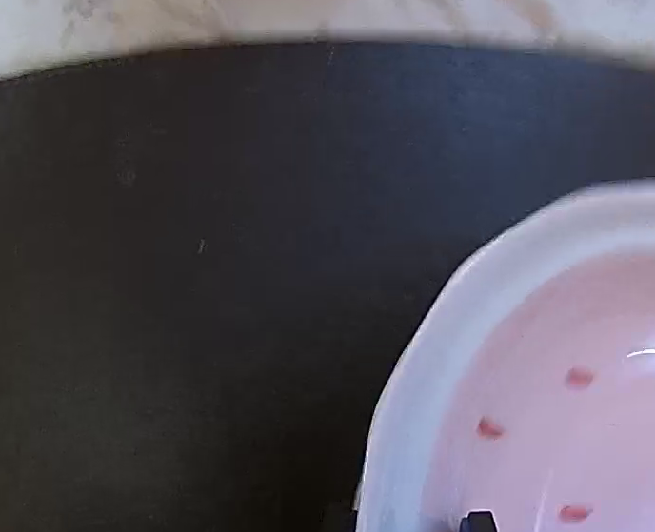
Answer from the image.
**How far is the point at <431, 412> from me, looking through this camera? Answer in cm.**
Roughly 11.2 cm from the viewpoint.

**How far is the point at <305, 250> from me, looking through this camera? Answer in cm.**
Roughly 17.7 cm from the viewpoint.

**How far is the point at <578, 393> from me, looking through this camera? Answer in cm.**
Roughly 12.9 cm from the viewpoint.

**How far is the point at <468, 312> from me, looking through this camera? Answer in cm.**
Roughly 12.0 cm from the viewpoint.

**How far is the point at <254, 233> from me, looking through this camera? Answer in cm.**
Roughly 17.7 cm from the viewpoint.

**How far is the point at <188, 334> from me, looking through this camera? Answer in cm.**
Roughly 16.7 cm from the viewpoint.

